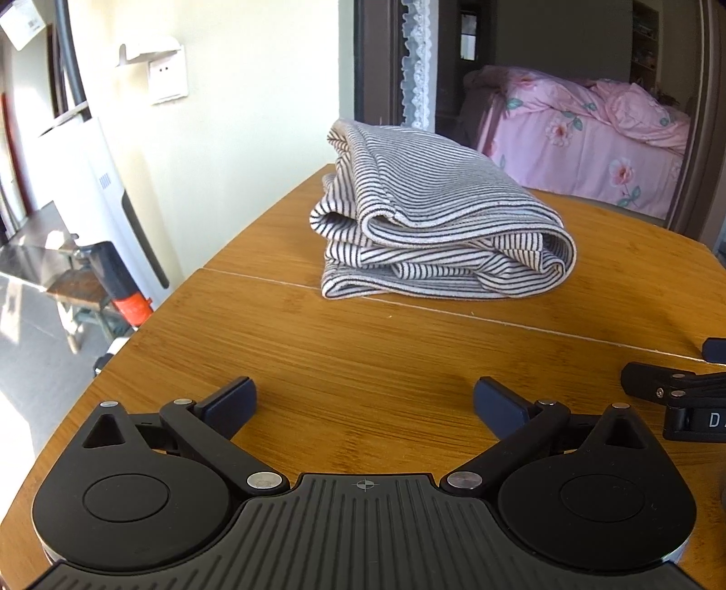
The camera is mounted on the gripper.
* **pixel (x=535, y=316) ↔ pixel (x=241, y=279) distance (cm):** 20.4
* **distance from camera to pixel (x=241, y=279) (cm):** 23.4
* **Distance (pixel (x=477, y=307), pixel (x=591, y=363)) (cm):** 8.3
* **pixel (x=508, y=404) to pixel (x=325, y=299) dist (cm):** 13.6
* **camera depth of pixel (x=589, y=113) (cm):** 87.1
